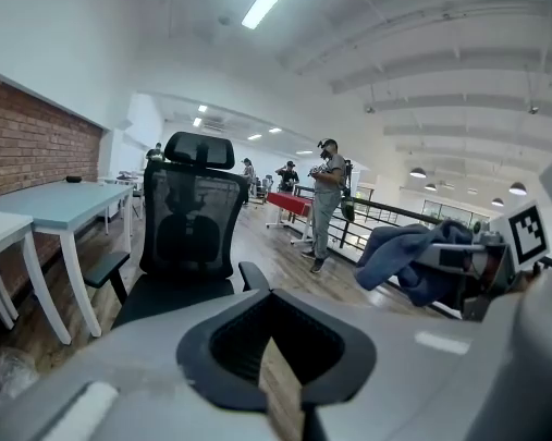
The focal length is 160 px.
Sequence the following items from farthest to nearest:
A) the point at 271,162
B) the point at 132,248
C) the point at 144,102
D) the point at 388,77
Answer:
the point at 271,162
the point at 144,102
the point at 388,77
the point at 132,248

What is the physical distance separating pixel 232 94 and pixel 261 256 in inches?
105.55

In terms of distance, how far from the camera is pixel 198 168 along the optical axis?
0.750 meters

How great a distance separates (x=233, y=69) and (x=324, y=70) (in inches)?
71.67

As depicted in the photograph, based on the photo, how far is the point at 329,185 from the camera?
194.9cm

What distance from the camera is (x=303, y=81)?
2747mm

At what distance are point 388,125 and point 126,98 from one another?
6.229m

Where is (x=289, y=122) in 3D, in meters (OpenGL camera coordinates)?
(0.283, 1.964, -2.968)

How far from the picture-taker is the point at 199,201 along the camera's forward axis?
29.91 inches

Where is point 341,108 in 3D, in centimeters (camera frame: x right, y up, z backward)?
(165.6, 273.7, -340.4)

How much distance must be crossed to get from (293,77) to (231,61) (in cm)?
129.5

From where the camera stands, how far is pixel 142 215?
2406mm

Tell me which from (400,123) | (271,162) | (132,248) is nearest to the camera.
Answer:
(132,248)

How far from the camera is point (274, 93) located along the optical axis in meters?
2.611

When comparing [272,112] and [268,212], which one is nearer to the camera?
[272,112]

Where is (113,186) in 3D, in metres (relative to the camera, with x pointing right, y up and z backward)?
(-1.481, 0.282, -1.092)

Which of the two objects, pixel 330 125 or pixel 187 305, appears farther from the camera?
pixel 330 125

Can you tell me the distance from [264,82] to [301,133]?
126.9cm

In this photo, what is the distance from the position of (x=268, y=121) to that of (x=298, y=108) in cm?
80.0

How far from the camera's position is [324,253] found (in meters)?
2.035

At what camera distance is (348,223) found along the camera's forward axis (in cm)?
259.5

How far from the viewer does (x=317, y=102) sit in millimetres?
3089

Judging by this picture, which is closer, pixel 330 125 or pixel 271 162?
pixel 330 125
